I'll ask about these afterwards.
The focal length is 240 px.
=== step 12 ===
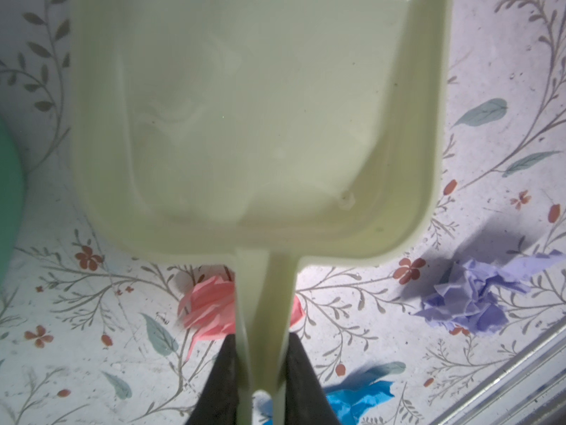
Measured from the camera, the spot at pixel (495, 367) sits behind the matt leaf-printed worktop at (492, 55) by 7.2cm.
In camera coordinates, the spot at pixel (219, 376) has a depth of 7.0cm.
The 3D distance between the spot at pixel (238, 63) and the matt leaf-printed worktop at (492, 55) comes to 11.7cm.
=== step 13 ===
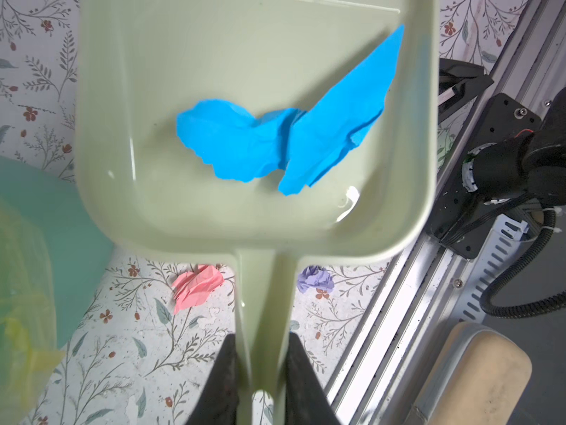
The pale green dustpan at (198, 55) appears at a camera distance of 9.5cm.
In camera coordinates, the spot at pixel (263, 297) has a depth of 8.0cm.
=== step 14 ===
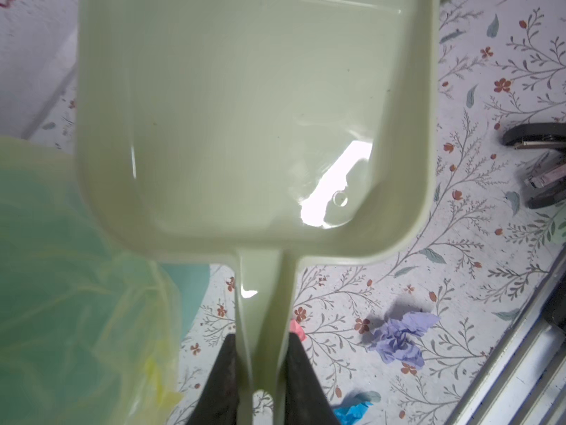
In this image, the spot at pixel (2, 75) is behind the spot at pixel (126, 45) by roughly 25.4cm.
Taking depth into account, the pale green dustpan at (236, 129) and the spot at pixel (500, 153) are 35.8cm apart.
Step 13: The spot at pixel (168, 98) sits 9.4cm from the camera.
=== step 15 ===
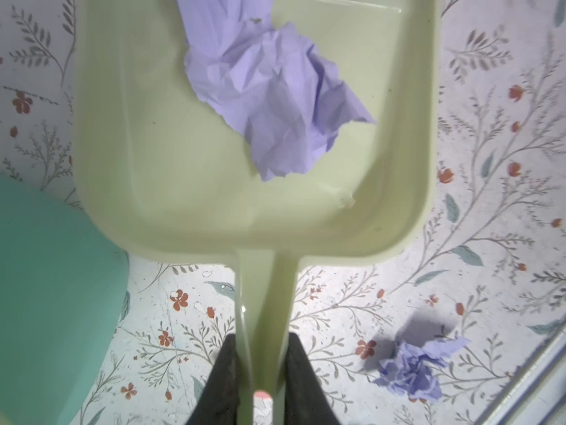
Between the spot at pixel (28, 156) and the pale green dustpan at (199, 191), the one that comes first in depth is the pale green dustpan at (199, 191).
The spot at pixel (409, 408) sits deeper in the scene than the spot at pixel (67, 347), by 11.8cm.
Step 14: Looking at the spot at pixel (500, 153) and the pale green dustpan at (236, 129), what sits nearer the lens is the pale green dustpan at (236, 129).
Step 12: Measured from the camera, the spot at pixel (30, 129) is 9.2cm away.
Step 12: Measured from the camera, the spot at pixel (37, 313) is 11.8cm away.
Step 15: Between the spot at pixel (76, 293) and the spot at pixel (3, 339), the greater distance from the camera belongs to the spot at pixel (76, 293).
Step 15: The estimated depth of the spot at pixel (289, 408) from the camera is 6.8cm.
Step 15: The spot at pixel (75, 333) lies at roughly 11.6cm from the camera.
